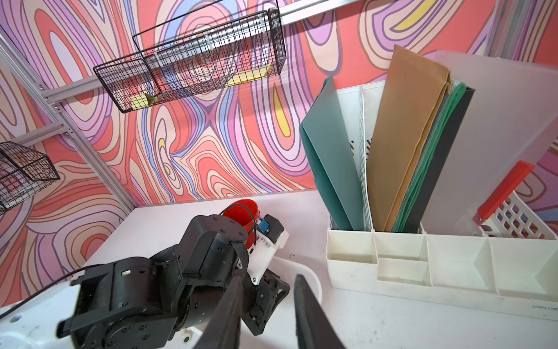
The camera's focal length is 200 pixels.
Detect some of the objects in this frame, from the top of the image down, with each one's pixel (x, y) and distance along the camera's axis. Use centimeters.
- black wire basket: [250, 47]; 48.7 cm
- brown paper folder: [416, 85]; 29.8 cm
- green folder: [450, 101]; 23.3 cm
- green folder: [325, 141]; 37.2 cm

